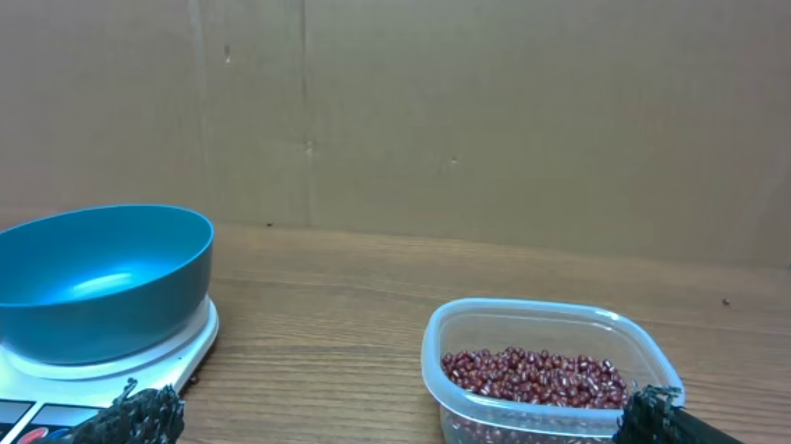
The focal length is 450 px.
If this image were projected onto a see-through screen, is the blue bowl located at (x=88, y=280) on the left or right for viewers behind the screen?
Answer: right
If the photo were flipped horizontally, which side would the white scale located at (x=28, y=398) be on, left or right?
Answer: right
